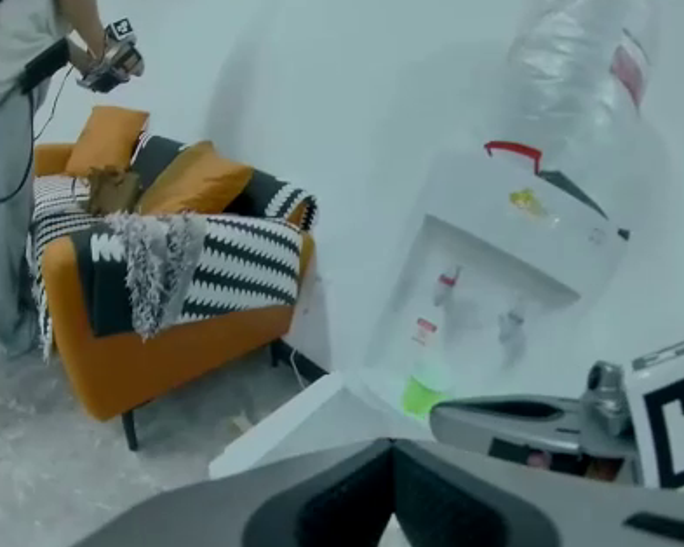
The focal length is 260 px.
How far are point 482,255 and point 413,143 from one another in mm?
480

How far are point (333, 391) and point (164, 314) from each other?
1.146 ft

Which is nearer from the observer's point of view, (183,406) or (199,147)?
(183,406)

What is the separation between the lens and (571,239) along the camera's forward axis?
0.259 meters

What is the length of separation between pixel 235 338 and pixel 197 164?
53.1cm

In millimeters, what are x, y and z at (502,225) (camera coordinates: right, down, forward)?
(206, -69, 304)

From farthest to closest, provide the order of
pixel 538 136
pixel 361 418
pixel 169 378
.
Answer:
pixel 169 378
pixel 361 418
pixel 538 136

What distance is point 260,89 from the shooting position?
3.175 feet

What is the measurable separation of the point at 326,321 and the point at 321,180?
469 millimetres

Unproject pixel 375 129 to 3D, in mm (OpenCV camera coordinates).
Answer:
(84, -424, 736)

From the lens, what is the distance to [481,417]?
13.0 cm

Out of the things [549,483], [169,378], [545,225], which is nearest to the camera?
[549,483]

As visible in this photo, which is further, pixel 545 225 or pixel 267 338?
pixel 267 338

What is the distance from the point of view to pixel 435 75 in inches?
24.44

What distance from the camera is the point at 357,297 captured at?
2.712 feet

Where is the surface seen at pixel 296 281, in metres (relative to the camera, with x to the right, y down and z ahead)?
(-0.129, 0.021, 0.760)

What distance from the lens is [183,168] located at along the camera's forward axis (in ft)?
2.605

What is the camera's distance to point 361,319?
2.725ft

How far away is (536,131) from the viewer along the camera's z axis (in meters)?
0.309

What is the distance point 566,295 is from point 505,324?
0.099 m

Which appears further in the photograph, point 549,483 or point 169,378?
point 169,378

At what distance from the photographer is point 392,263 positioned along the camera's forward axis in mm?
398

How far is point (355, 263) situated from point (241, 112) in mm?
827
